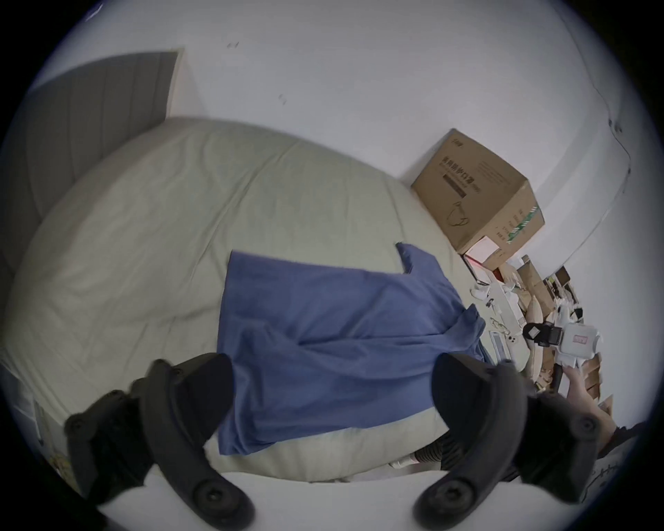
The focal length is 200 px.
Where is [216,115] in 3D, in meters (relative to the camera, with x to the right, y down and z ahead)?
(-0.572, -0.749, 0.670)

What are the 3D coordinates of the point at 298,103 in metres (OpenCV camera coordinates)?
(-0.160, -0.784, 0.722)

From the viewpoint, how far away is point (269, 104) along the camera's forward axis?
27.59 inches

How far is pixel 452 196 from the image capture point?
0.87 m

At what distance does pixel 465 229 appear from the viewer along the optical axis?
789 mm

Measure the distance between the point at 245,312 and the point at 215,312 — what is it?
0.147 feet

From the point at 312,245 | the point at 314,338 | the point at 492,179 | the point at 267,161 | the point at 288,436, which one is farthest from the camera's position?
the point at 492,179

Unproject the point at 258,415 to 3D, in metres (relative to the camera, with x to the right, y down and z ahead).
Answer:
(-0.090, 0.181, 0.184)

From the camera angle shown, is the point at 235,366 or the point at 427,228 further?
the point at 427,228

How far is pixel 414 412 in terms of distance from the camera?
10.48 inches

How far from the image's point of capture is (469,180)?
779mm

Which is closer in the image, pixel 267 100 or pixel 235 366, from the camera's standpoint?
pixel 235 366

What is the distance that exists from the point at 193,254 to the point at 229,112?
884 mm

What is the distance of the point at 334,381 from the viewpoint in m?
0.25

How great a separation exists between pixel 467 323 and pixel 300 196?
1.870 feet

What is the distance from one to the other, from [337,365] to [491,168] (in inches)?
40.93

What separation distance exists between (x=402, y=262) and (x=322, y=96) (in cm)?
86.0

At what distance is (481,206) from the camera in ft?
2.34

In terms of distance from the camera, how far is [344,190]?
64.1cm

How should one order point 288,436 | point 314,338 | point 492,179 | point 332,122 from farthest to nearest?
1. point 332,122
2. point 492,179
3. point 314,338
4. point 288,436

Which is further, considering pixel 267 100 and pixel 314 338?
pixel 267 100

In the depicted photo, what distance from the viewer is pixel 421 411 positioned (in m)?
0.27

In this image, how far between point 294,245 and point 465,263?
2.653 feet
